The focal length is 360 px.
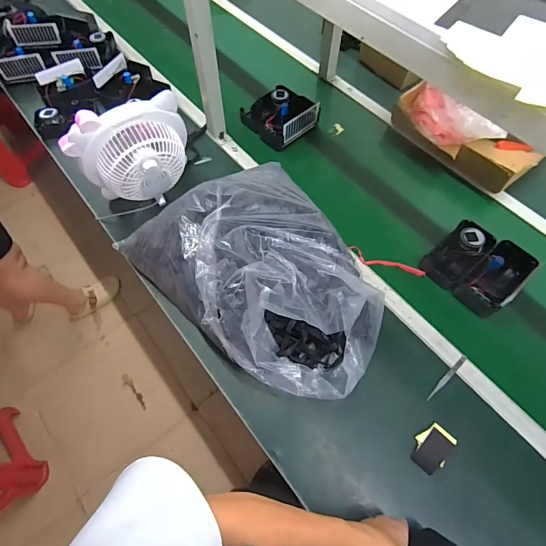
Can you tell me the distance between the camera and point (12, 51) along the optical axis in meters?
1.128

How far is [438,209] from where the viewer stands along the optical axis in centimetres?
106.8

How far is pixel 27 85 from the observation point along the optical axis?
3.847 feet

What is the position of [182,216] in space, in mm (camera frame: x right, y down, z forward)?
(-198, -124, 786)

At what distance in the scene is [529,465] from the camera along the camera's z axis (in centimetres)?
65.9

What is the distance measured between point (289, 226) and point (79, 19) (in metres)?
1.136

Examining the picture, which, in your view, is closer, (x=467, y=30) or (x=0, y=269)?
(x=467, y=30)

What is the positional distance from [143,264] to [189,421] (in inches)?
32.84

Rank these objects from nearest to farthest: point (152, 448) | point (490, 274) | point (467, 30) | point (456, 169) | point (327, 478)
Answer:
1. point (467, 30)
2. point (327, 478)
3. point (490, 274)
4. point (456, 169)
5. point (152, 448)

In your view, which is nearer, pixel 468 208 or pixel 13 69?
pixel 468 208

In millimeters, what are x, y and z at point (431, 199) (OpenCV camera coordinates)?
(462, -213, 1073)

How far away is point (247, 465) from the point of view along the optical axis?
4.345 ft

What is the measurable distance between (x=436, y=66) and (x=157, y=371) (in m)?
1.383

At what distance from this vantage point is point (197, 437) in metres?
1.379

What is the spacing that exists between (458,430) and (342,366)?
24.1 cm

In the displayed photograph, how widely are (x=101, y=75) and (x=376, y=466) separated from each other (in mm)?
1257

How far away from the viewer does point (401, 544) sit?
0.479 metres

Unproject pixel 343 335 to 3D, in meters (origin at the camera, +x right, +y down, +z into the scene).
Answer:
(0.147, 0.133, 0.764)

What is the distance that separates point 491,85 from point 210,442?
54.13 inches

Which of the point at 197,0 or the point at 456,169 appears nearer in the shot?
the point at 197,0

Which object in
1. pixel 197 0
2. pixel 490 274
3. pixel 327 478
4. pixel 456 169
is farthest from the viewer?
pixel 456 169

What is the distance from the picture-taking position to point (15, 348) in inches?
57.63

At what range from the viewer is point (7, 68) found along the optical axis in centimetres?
111.8
